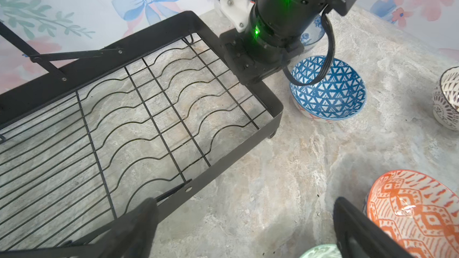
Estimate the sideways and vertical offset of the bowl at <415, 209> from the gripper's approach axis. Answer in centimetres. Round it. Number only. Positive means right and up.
(22, -13)
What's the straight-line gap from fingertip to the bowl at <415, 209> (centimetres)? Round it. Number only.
27
